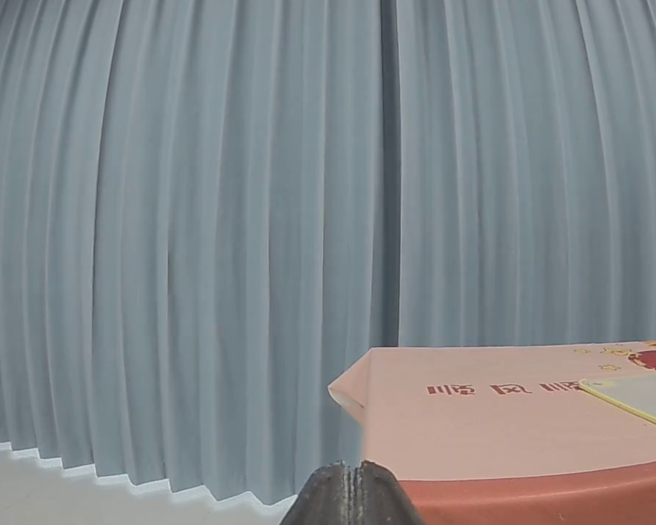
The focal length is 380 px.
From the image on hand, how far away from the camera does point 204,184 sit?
4.579 ft

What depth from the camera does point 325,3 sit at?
1340 millimetres

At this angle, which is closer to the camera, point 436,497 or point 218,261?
point 436,497

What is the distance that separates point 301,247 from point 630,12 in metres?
1.765

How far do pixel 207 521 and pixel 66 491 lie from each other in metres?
0.628

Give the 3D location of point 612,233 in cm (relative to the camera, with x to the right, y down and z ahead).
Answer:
(104.3, -11.4, 119.1)

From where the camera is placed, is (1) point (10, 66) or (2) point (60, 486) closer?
(2) point (60, 486)

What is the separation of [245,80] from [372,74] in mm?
495

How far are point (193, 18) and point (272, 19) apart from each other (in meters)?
0.357

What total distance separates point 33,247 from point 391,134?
158.4cm

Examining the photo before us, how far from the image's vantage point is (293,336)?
133.3 centimetres

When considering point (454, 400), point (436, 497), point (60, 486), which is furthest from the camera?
point (60, 486)

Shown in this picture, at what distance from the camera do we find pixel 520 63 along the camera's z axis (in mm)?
1273

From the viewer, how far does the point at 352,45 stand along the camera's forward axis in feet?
4.368

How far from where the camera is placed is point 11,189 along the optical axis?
1469mm

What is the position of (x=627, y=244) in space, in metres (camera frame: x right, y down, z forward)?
(1.137, -0.077, 1.212)

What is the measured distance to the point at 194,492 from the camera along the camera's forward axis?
1345 millimetres

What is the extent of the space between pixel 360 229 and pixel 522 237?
57.6cm

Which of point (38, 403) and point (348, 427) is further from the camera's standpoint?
point (38, 403)

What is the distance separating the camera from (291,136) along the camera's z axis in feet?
4.464

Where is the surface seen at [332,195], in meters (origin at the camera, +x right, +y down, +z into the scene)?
(0.016, -0.234, 1.317)

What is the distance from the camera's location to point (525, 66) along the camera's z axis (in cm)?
127.2

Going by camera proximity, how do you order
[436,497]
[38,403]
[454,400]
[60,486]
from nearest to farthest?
[436,497] → [454,400] → [60,486] → [38,403]
